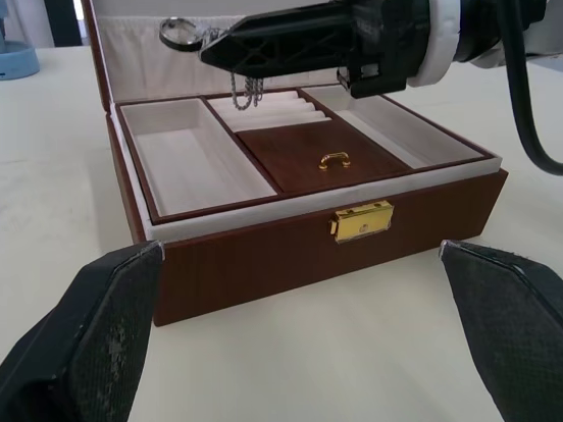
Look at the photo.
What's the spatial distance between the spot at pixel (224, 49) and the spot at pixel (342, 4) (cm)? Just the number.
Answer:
5.9
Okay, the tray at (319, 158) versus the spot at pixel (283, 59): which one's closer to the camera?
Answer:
spot at pixel (283, 59)
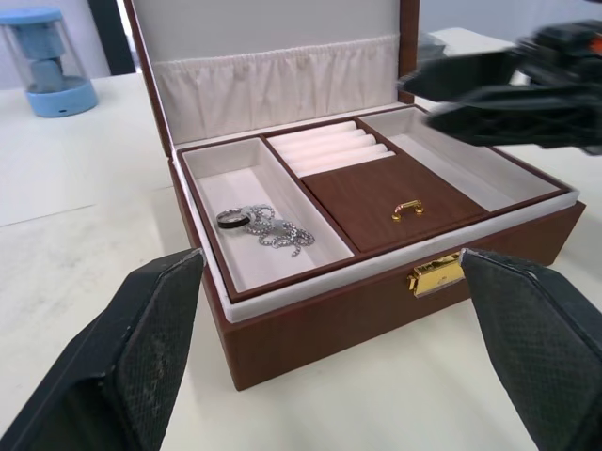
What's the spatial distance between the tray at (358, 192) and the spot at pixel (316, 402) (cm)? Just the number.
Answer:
12.4
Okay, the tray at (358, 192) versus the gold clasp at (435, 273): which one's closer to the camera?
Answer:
gold clasp
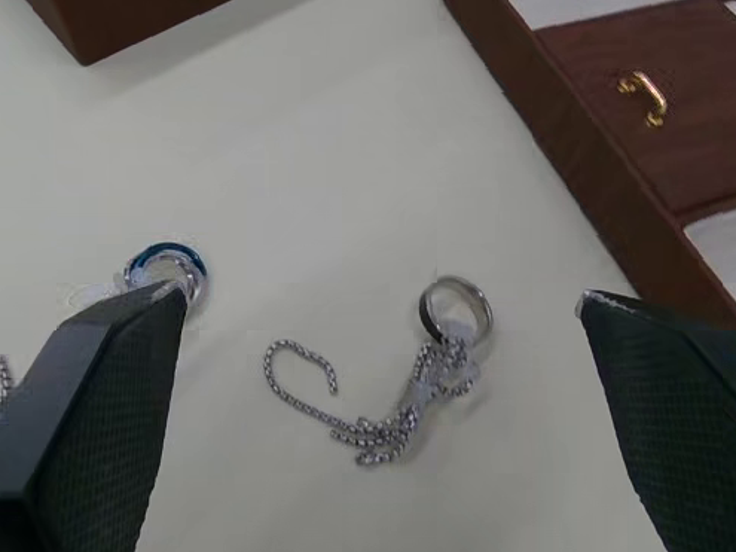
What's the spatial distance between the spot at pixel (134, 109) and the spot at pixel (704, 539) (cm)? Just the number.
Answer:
19.8
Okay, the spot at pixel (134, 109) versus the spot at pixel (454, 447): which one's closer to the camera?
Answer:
spot at pixel (454, 447)
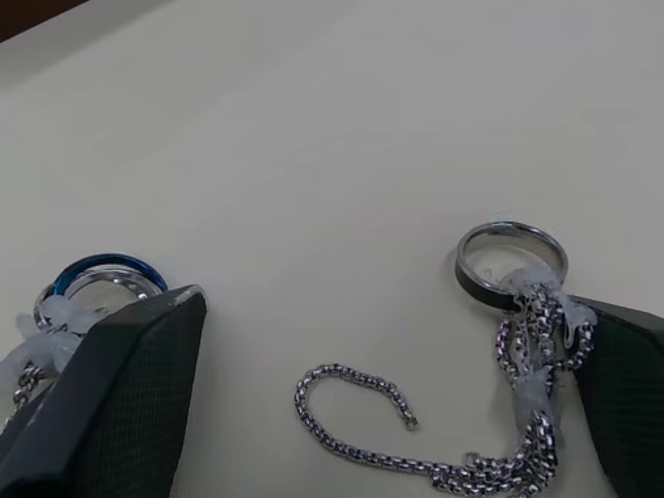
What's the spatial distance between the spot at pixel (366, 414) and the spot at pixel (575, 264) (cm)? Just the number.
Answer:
5.5
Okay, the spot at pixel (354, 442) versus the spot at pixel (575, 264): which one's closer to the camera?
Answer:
spot at pixel (354, 442)
